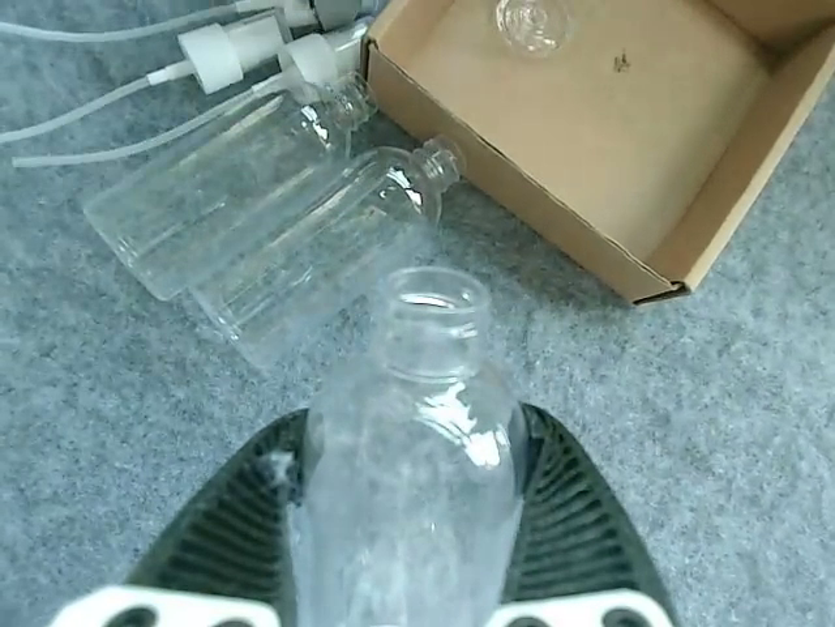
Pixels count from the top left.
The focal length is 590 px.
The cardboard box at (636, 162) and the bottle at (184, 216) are 0.19m apart.
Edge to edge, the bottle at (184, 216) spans 0.05m.
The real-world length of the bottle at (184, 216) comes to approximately 0.11m.
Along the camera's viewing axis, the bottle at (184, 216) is 0.23m out.
